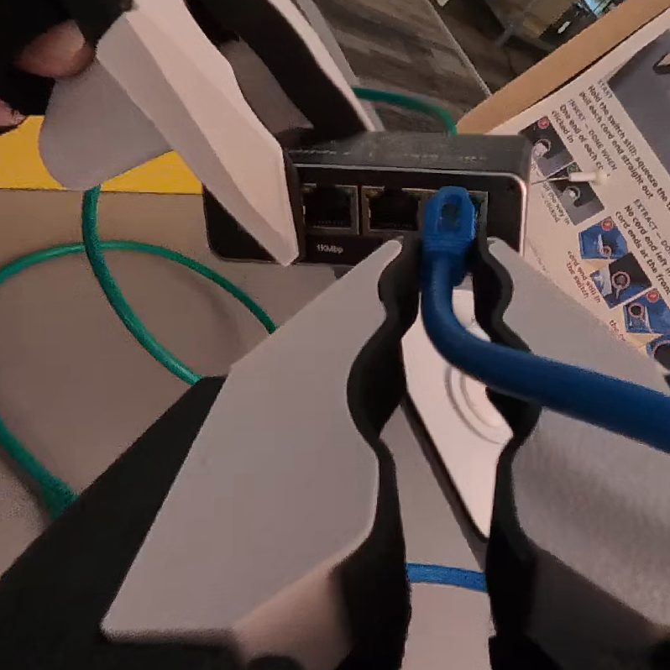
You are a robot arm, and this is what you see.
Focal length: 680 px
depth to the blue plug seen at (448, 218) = 0.139 m.
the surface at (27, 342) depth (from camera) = 0.395 m.
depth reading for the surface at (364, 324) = 0.108 m.
